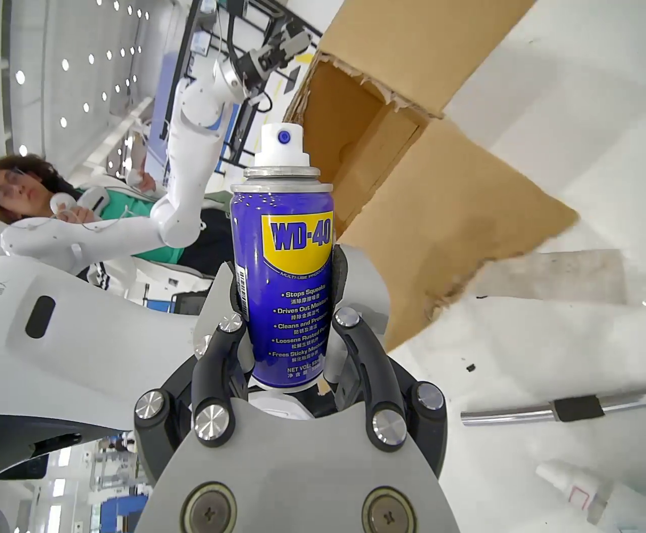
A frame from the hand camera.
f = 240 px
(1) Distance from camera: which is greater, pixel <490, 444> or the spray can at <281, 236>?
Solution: Pixel <490, 444>
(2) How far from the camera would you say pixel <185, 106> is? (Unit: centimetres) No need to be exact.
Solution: 47 centimeters
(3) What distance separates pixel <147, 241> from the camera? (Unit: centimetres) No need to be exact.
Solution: 61 centimeters
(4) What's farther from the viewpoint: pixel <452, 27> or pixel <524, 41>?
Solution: Pixel <524, 41>
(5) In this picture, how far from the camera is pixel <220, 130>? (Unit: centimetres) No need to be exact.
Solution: 53 centimeters
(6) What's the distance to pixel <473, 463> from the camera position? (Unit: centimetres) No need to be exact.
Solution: 24 centimeters
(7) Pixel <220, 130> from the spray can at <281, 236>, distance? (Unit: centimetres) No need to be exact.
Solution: 55 centimeters
